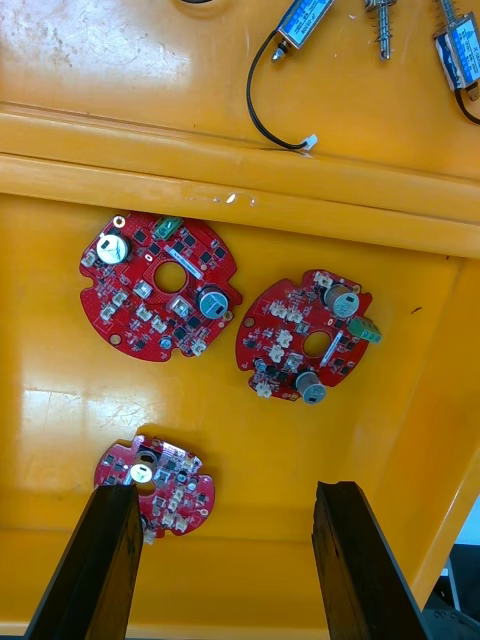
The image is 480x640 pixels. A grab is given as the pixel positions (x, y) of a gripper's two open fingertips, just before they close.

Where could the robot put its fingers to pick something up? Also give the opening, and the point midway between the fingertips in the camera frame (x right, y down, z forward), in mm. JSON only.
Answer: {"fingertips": [[255, 280], [370, 346]], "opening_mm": 90, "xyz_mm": [54, 3, 247]}

